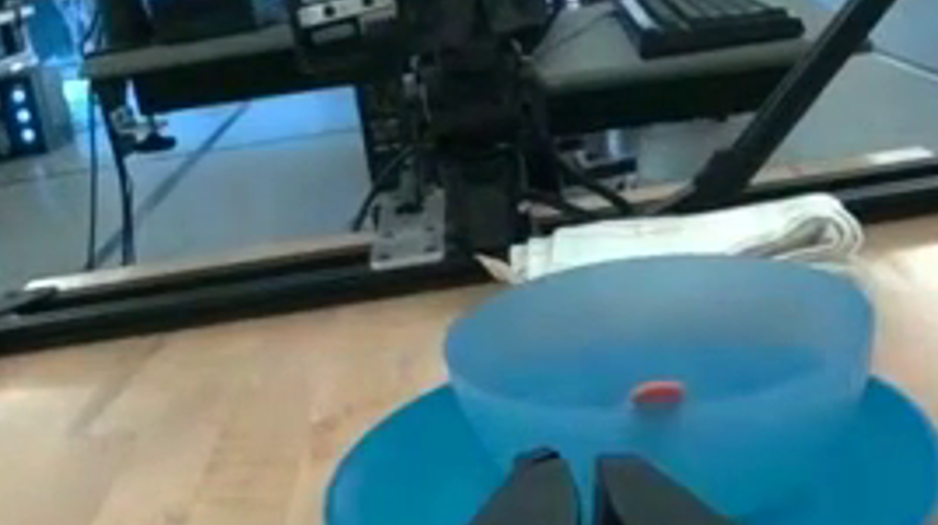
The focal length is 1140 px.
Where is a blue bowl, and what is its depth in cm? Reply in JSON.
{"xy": [691, 320], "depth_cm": 51.6}
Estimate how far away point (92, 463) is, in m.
0.58
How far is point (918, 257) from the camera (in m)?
0.68
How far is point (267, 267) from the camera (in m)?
0.82
